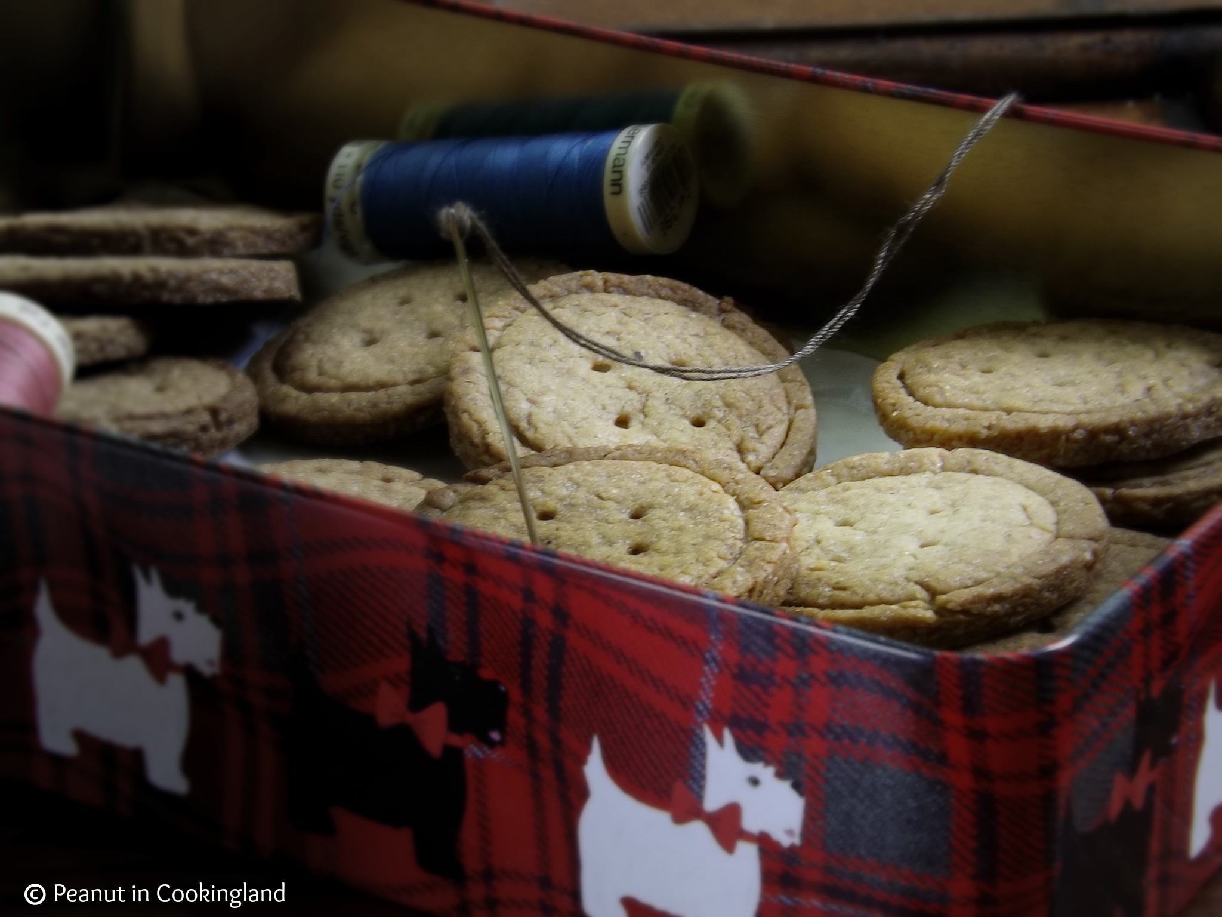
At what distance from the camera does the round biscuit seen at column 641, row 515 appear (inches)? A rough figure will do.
About 11 inches.
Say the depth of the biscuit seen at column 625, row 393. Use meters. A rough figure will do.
The camera is 0.31 meters from the biscuit seen at column 625, row 393.
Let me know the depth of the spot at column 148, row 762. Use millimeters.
Roughly 300 millimeters from the viewpoint.
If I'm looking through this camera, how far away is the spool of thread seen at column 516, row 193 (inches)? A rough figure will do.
Roughly 12 inches.
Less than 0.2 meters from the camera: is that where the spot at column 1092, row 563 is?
No.
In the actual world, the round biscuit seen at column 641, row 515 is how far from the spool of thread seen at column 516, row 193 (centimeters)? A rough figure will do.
Estimated: 6 centimeters.
